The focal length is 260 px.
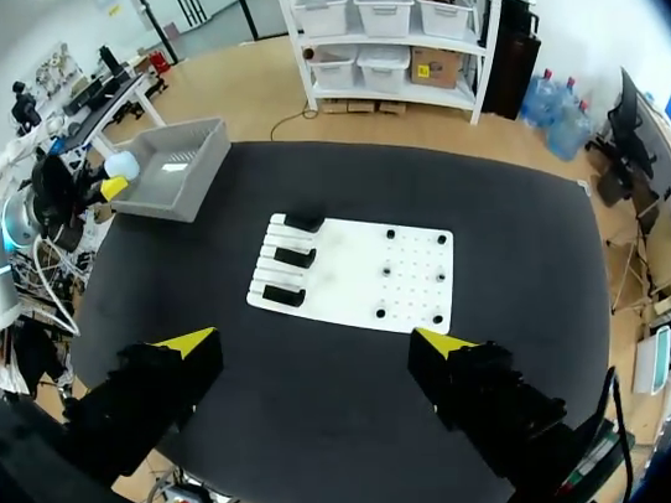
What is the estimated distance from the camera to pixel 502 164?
0.422 metres

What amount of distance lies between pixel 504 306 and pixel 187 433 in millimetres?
538

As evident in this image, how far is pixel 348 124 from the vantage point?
1584 millimetres

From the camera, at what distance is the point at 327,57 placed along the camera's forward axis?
132.5 cm

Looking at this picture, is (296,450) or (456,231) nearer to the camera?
(296,450)

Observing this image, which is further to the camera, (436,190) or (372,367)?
(436,190)

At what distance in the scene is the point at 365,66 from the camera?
1.249 meters

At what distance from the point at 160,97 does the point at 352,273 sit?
365.3cm

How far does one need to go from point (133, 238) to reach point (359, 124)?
4.907 ft

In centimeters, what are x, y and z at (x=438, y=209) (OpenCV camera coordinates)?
(16.9, -6.6, 40.1)

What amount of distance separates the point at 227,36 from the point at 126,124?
184.5 cm

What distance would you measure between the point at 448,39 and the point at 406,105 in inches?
24.84

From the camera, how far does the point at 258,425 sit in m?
0.306

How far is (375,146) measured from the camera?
476 millimetres

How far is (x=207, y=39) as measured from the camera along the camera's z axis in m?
2.504

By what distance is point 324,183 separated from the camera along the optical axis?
1.488 ft

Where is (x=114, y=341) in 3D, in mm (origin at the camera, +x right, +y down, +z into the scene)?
(-461, 198, 381)

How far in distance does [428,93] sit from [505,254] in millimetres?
1498

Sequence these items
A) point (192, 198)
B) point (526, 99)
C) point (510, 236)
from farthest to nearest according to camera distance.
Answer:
point (526, 99)
point (192, 198)
point (510, 236)

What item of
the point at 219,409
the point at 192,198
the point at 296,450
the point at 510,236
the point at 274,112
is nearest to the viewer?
the point at 296,450

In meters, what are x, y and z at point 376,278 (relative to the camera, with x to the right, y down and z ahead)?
(0.059, 0.038, 0.367)

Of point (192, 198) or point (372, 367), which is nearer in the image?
point (372, 367)

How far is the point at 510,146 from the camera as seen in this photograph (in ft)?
4.411
